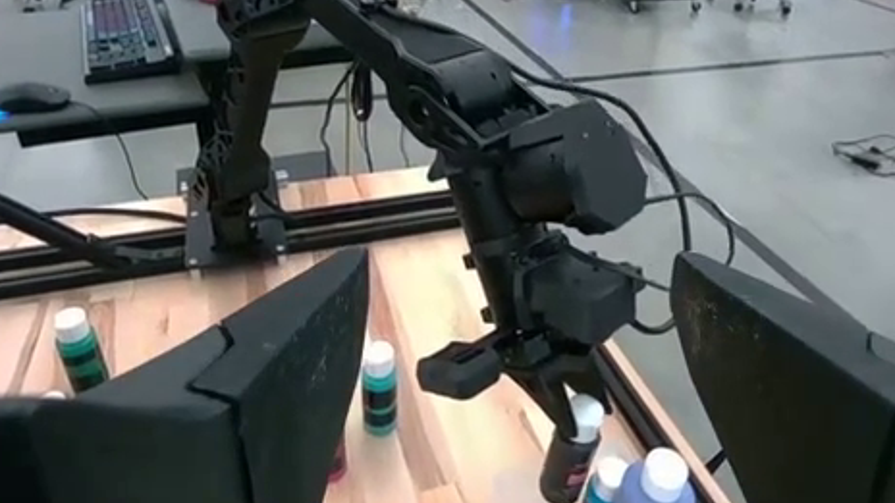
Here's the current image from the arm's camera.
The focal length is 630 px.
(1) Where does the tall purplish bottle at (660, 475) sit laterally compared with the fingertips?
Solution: That's 0.118 m to the right.
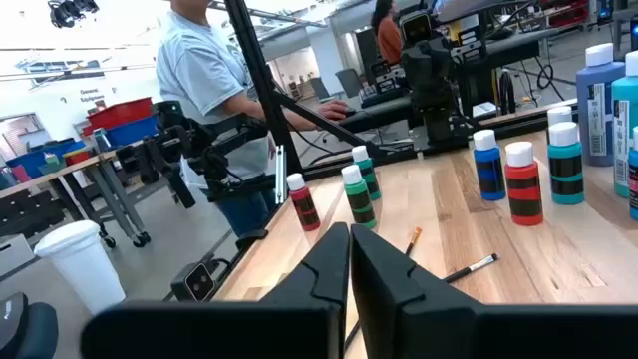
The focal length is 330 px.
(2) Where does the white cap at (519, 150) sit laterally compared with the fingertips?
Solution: That's 0.216 m to the right.
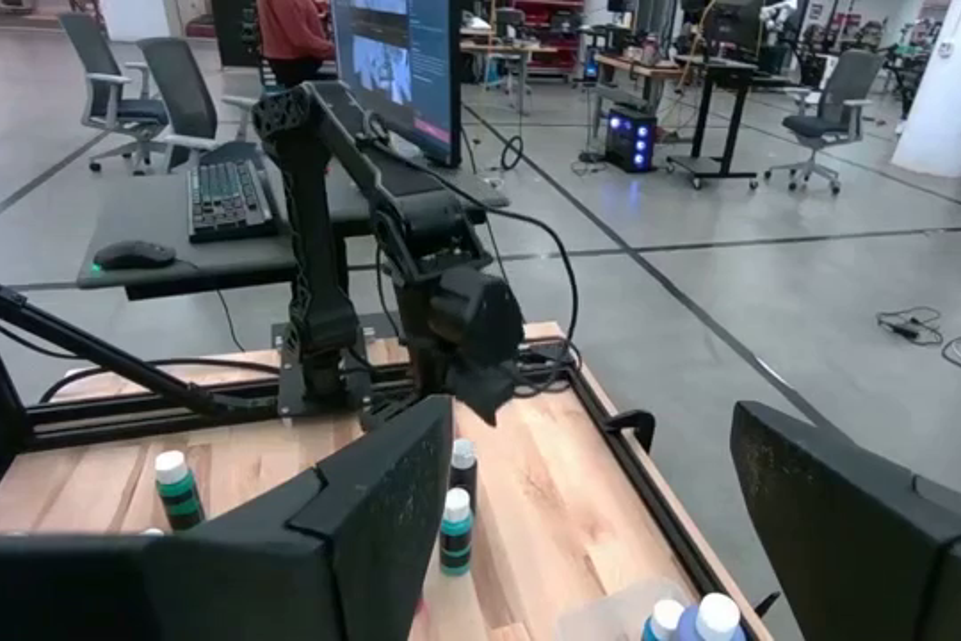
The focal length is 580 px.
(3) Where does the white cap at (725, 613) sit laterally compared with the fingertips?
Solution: That's 0.121 m to the right.
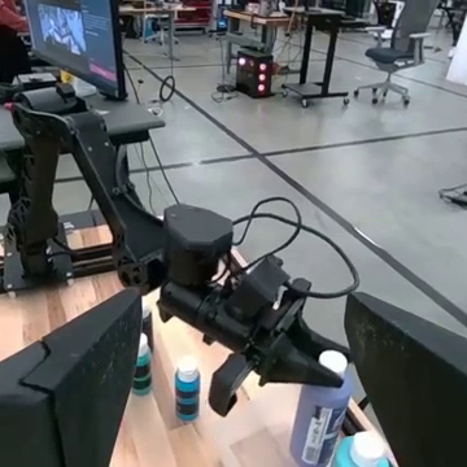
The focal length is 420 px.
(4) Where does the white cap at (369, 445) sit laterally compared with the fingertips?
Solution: That's 0.140 m to the right.
